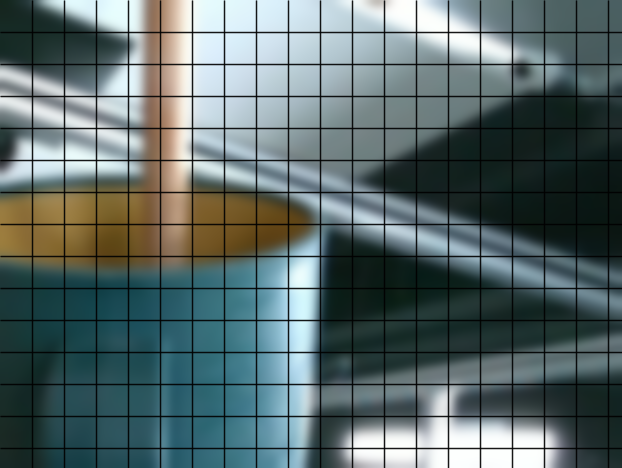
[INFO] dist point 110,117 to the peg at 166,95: 65.3 cm
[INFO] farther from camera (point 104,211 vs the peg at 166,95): point 104,211
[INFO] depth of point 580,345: 136.7 cm
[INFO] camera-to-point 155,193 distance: 17.8 cm
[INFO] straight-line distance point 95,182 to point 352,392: 185.4 cm
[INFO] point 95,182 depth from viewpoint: 19.6 cm
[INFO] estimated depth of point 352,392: 200.6 cm
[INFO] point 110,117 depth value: 79.7 cm
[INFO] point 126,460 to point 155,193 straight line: 7.2 cm
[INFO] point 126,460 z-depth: 11.9 cm
